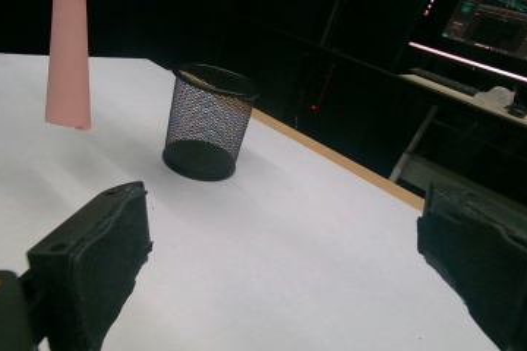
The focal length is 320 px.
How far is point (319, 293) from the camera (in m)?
0.241
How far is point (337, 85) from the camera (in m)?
1.815
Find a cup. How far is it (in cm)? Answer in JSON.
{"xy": [210, 122], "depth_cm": 30.3}
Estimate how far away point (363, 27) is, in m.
1.546
